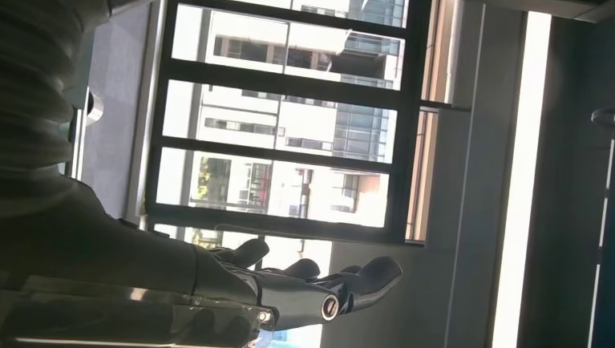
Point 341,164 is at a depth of 2.626m.
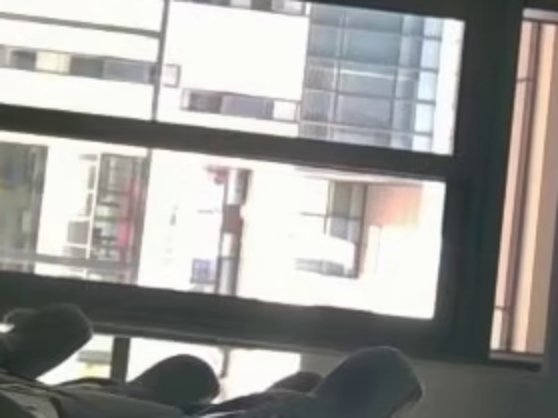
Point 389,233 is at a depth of 2.628m.
